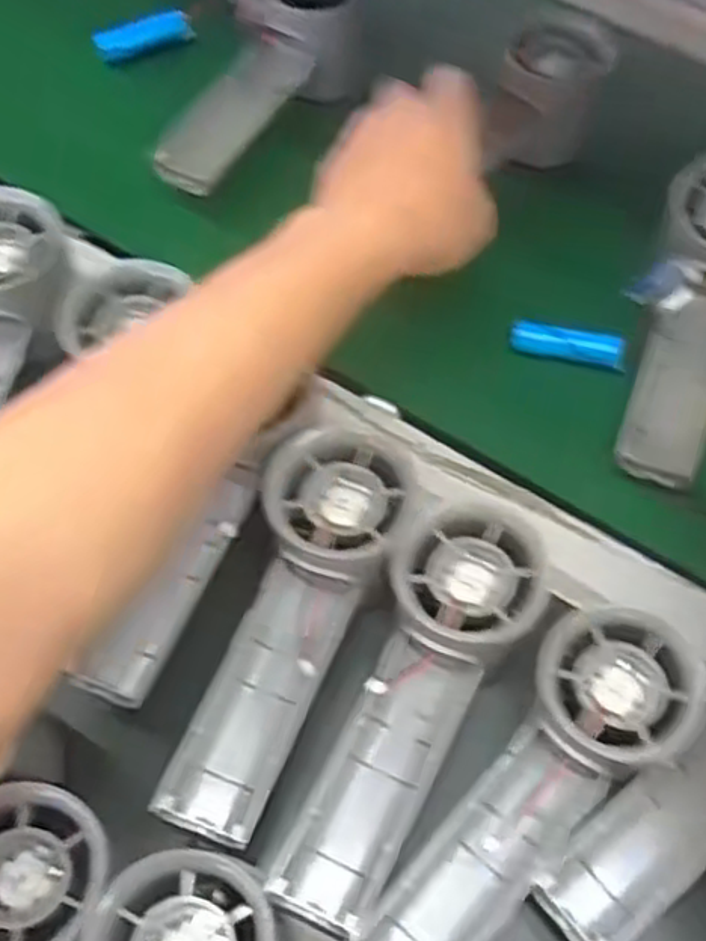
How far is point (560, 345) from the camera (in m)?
0.462
